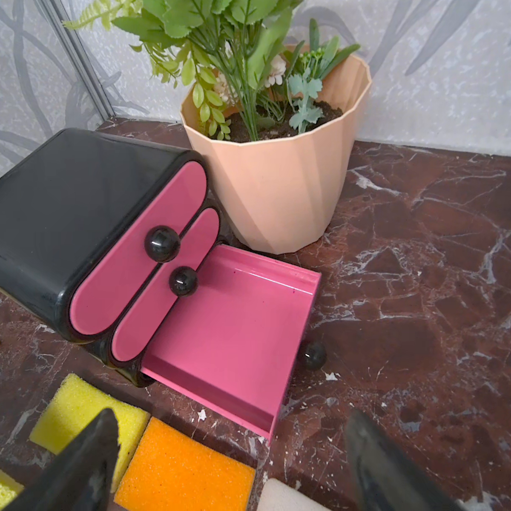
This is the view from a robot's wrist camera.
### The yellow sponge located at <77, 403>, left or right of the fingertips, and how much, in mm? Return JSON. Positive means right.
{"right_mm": -171}

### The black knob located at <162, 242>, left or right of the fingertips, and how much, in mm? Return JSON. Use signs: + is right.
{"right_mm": -57}

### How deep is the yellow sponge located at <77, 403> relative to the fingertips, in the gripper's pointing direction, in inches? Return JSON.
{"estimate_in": 6.2}

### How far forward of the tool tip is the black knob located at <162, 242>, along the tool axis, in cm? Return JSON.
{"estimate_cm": 15.8}

